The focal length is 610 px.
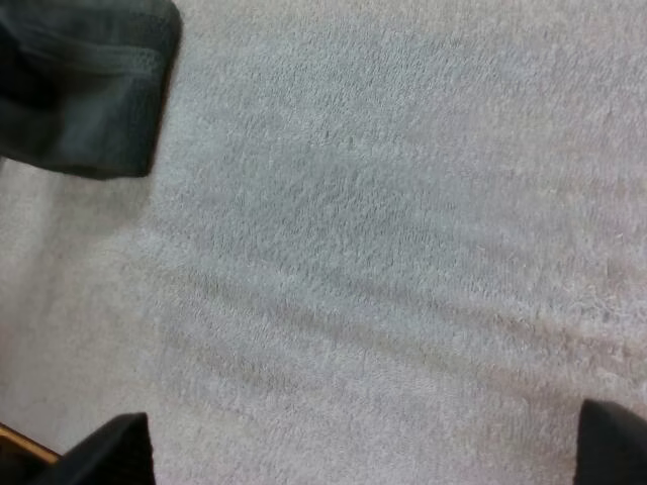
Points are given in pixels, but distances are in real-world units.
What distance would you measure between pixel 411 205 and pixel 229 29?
238 mm

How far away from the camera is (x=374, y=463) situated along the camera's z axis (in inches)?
14.13

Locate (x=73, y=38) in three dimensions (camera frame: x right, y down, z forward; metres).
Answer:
(-0.225, -0.187, 0.544)

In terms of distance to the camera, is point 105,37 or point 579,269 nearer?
point 579,269

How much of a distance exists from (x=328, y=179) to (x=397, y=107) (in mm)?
67

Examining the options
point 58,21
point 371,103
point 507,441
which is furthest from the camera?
point 58,21

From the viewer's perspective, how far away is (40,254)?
0.550 meters

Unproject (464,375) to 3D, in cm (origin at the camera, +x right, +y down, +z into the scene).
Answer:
(7.5, 6.9, 34.7)

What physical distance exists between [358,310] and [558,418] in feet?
0.430

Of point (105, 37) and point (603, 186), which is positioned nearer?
point (603, 186)

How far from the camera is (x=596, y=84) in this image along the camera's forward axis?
0.351 metres

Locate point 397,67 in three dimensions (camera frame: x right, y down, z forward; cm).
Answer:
(4.5, -12.6, 42.0)

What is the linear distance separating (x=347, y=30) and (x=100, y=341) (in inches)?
11.97

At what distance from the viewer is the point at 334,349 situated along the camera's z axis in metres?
0.390

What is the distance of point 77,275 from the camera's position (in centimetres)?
52.1

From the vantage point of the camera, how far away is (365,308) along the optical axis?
38.6 centimetres

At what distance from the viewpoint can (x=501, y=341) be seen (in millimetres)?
341

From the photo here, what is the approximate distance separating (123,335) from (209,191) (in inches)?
5.12

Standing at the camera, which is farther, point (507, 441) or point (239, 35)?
point (239, 35)

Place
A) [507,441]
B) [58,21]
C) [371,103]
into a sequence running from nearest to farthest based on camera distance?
[507,441] → [371,103] → [58,21]

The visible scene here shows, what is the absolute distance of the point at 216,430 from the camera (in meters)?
0.416

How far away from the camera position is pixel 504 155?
36.7 centimetres

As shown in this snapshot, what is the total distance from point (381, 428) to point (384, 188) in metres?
0.150
